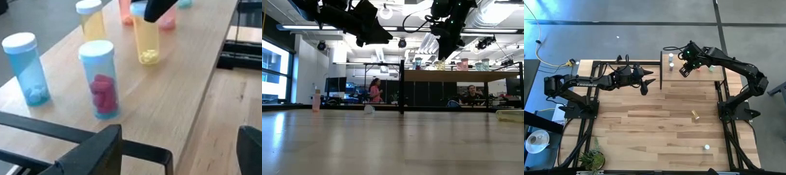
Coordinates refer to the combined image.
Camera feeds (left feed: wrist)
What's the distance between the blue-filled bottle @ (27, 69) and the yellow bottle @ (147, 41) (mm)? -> approx. 116 millimeters
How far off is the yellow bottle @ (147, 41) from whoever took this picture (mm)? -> approx. 309 millimeters
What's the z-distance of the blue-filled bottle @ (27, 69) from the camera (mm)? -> approx. 257 millimeters
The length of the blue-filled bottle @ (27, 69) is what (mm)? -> approx. 64 millimeters
